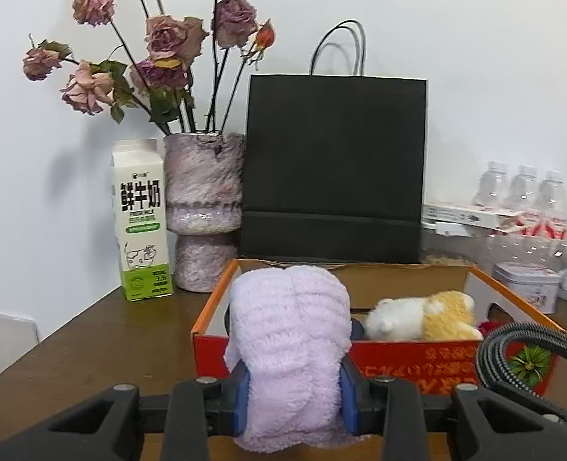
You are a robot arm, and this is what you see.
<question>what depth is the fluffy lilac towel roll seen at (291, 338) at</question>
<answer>13.4cm.</answer>
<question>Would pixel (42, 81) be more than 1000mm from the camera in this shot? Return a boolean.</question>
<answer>False</answer>
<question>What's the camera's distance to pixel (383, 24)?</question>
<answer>56.9cm.</answer>
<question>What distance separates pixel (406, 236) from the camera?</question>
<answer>51.2cm.</answer>
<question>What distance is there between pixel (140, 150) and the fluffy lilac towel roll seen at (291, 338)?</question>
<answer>47.2cm.</answer>
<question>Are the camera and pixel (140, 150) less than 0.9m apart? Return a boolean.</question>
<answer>True</answer>
